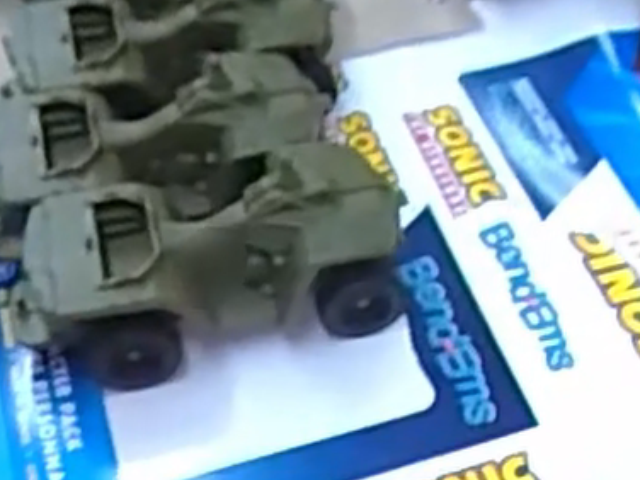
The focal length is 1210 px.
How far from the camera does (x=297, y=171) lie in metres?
0.574

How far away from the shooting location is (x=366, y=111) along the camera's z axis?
72.6cm

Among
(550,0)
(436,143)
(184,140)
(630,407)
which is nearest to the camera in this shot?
(630,407)

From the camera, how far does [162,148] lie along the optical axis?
63.8cm

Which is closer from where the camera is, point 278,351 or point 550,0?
point 278,351

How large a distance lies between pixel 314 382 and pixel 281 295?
47mm

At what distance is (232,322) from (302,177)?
8.7 cm

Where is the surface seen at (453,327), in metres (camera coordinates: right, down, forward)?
(0.068, 0.045, 0.615)

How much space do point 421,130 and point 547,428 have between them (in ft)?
0.678

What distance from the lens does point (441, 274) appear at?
24.96 inches

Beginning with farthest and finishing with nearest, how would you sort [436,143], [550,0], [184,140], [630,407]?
[550,0], [436,143], [184,140], [630,407]

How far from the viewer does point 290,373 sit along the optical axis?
0.607 metres

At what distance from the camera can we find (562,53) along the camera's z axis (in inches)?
29.58

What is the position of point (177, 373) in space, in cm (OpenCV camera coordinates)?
(-7.1, 6.6, 60.1)

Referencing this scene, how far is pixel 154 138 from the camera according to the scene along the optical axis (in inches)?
24.99

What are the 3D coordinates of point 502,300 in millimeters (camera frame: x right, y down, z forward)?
(94, 31, 620)

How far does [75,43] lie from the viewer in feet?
2.253

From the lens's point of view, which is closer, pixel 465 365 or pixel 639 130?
pixel 465 365

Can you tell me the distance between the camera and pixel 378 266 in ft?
1.935

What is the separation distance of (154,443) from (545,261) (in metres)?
0.225

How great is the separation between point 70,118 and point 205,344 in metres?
0.142

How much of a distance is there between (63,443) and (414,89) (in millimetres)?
305

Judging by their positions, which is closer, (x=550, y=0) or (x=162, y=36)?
(x=162, y=36)
